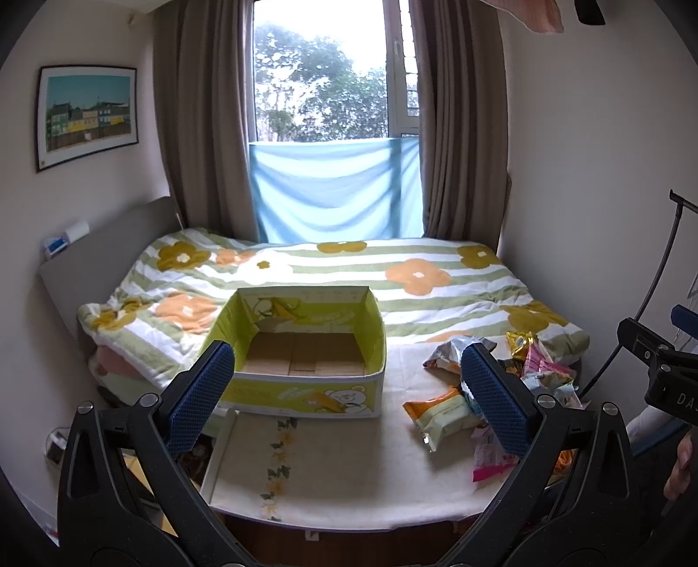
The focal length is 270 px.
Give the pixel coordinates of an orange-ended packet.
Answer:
(441, 410)

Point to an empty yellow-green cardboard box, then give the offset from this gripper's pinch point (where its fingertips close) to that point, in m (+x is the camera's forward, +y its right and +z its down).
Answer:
[306,349], offset (0.444, -0.096, 0.148)

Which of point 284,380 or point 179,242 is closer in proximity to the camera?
point 284,380

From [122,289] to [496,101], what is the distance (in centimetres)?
220.9

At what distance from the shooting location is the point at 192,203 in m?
1.48

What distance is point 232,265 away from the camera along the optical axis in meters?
1.30

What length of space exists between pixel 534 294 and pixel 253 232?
65.66 inches

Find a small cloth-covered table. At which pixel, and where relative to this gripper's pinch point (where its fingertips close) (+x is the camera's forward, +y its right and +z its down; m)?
(332, 462), offset (0.215, -0.027, 0.277)

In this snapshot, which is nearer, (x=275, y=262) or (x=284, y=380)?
(x=284, y=380)

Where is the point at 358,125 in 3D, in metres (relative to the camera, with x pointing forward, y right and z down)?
(1.540, 0.062, -0.906)

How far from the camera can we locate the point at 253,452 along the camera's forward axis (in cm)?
35.3

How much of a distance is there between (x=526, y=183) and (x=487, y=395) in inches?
57.70

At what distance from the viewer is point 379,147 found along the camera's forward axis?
154.6 centimetres

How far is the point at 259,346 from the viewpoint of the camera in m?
0.58

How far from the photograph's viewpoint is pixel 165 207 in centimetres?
137.4

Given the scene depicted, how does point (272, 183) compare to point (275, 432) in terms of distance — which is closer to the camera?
point (275, 432)

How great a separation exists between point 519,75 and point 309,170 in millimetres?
1390

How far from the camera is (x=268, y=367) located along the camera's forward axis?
0.52m

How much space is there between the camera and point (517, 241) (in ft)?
4.31

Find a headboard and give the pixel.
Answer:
(105, 244)

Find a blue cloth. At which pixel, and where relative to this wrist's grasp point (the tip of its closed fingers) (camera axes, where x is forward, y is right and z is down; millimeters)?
(336,201), offset (1511, -78, -449)

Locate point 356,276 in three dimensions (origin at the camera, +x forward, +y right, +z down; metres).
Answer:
(1.219, 0.034, 0.039)
